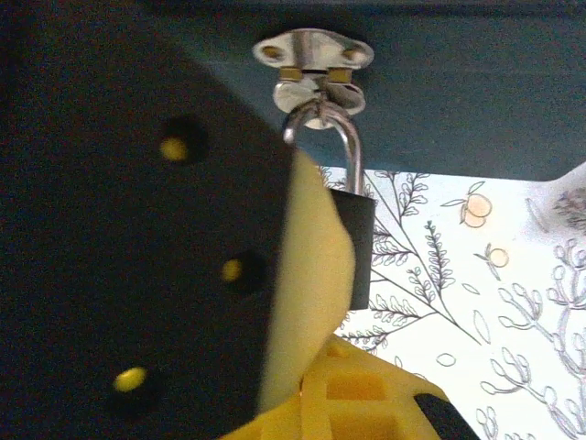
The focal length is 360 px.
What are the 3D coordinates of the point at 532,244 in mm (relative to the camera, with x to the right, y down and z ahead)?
(87, 9, 131)

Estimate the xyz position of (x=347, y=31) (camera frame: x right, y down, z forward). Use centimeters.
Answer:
(1.0, -3.6, 6.9)

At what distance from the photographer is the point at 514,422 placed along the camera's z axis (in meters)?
0.116

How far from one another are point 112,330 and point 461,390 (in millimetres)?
122

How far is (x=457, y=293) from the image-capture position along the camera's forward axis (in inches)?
5.01

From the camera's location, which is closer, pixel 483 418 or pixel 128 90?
pixel 128 90

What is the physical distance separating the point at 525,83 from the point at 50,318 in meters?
0.097

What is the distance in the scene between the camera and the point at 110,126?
35 mm

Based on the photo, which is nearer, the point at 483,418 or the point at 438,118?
the point at 438,118

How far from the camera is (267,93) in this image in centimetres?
9.5

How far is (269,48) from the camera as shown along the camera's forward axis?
7.5cm

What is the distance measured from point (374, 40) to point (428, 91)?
2.2 centimetres

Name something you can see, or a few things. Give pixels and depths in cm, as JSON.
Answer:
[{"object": "padlock", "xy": [359, 246], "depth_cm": 8.4}, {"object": "blue tin", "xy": [458, 101], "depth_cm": 8.7}, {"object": "leaf-printed table cloth", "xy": [513, 302], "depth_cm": 12.6}, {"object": "metal hasp", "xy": [314, 57], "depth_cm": 7.6}]

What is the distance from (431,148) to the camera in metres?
0.114

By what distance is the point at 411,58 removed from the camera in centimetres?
7.4

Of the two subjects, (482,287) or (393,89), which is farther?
(482,287)

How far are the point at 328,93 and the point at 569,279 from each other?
4.44 inches

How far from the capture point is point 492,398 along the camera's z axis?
0.389ft
